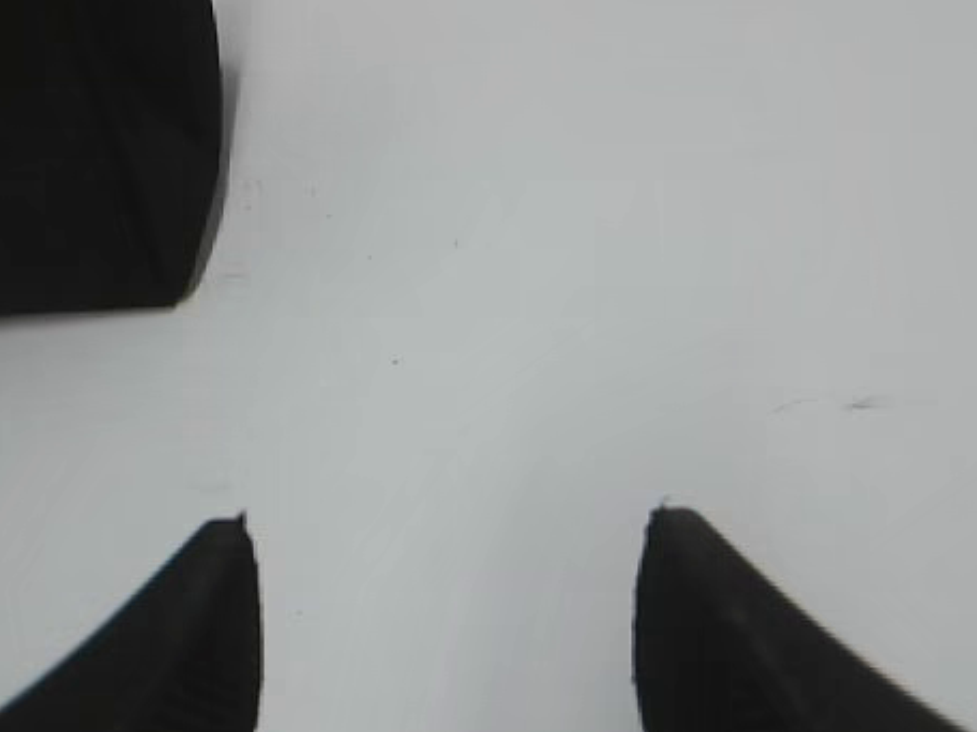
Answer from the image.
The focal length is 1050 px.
the black bag at column 28, row 97 lateral side = Left.
the black bag at column 28, row 97 z-depth = 35 cm.
